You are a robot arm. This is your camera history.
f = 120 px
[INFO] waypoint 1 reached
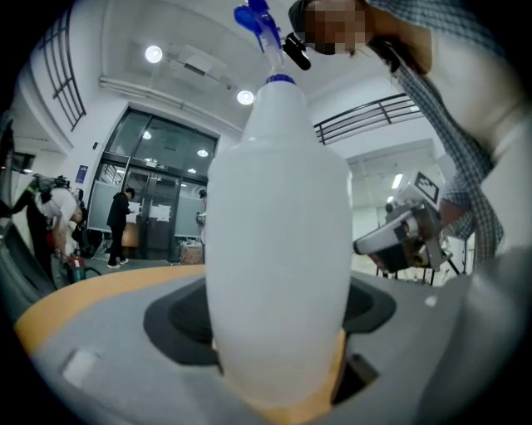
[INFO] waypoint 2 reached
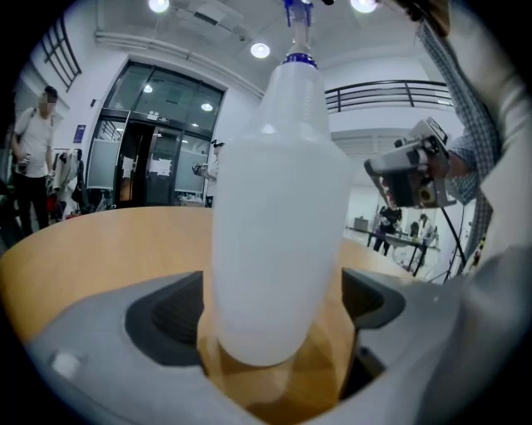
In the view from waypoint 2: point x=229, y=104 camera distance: 2.75 m.
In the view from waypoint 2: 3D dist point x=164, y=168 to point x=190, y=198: 0.98 m.
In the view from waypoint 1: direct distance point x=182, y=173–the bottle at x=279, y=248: 3.79 m.
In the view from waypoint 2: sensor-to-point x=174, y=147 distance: 2.43 m.
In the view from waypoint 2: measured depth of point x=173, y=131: 2.29 m.
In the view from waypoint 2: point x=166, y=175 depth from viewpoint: 2.47 m.
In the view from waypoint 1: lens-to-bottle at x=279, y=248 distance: 0.05 m.
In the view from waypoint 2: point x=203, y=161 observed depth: 3.08 m.
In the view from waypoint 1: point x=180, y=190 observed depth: 2.88 m.
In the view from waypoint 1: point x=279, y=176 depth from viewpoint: 0.05 m.
